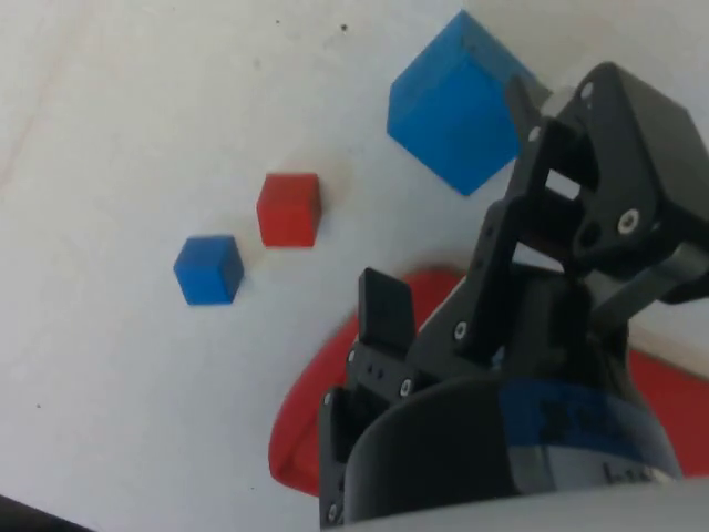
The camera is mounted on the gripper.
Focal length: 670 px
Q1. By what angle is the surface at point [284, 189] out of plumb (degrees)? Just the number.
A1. 2

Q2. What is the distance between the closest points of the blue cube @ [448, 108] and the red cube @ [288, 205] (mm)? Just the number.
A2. 65

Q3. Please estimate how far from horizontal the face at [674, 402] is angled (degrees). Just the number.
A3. 4

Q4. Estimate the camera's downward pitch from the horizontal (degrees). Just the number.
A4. 50

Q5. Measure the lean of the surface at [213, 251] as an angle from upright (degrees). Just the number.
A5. 1

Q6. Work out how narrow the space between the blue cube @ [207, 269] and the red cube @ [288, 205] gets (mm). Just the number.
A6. 33

